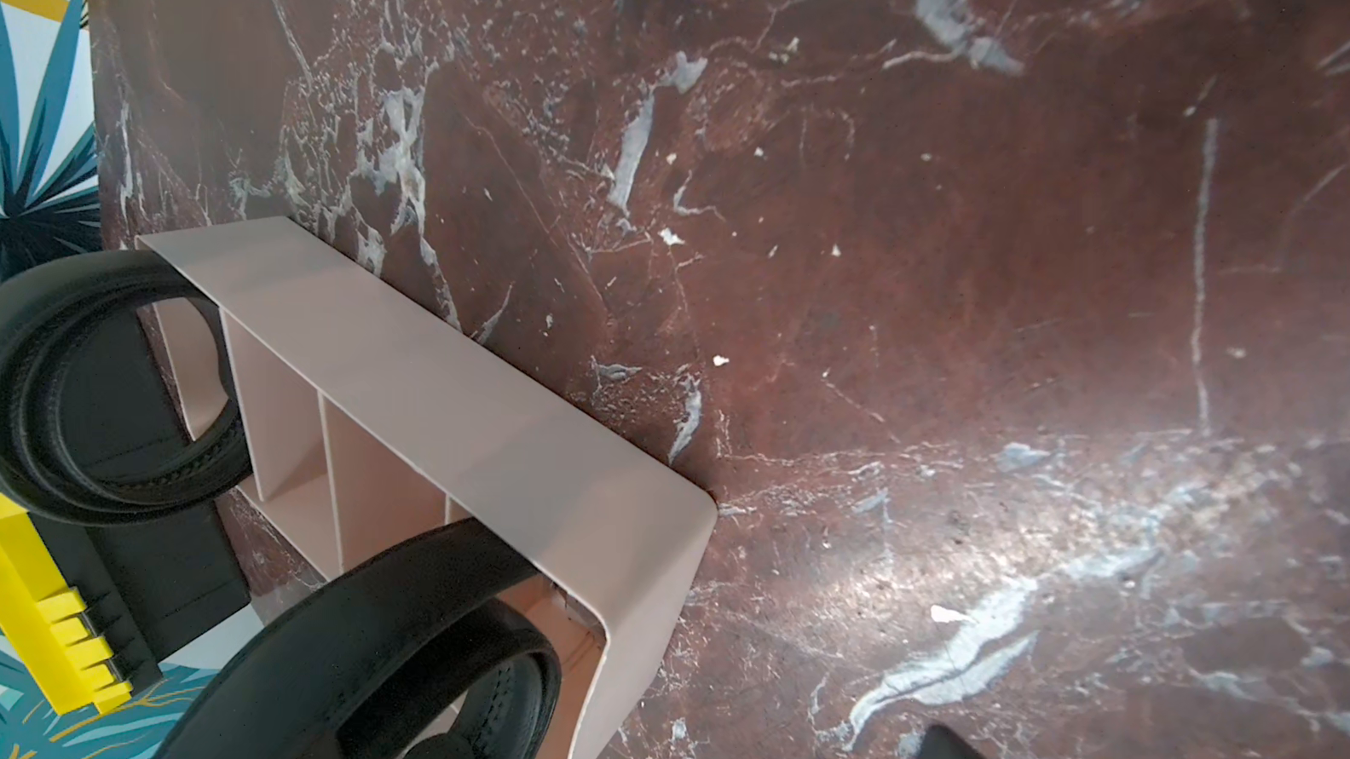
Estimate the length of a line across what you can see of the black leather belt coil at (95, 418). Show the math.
Physical span ≈ 11.2 cm
Edge pixels: (59, 260), (119, 523)
Span in pixels = √((119 - 59)² + (523 - 260)²) = 270 px
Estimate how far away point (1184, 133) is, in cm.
11.2
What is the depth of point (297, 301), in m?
0.25
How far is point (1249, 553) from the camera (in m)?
0.13
